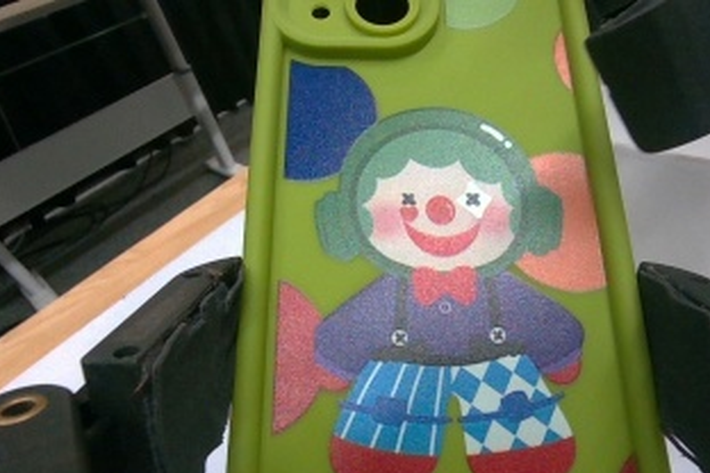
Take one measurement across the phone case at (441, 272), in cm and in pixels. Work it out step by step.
Real size: about 6.7 cm
Opposite edges: (246, 272), (633, 272)
Size in pixels = 633 - 246 = 387 px
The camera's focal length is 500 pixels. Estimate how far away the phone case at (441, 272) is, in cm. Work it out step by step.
Distance from the camera = focal length * real size / size in pixels = 500 * 6.7 / 387 = 8.7 cm
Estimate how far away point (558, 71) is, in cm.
10.1
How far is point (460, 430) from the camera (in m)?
0.08
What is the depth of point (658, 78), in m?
0.07
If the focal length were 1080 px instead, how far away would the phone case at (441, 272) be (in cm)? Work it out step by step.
Distance from the camera = focal length * real size / size in pixels = 1080 * 6.7 / 387 = 18.7 cm
